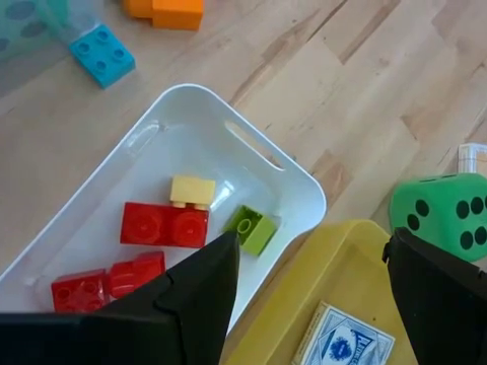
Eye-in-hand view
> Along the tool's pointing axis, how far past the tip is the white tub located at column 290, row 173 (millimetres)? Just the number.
145
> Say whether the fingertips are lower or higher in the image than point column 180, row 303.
higher
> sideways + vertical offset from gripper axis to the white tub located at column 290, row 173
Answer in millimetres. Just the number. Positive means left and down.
[5, 23]
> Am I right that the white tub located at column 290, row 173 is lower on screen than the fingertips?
no
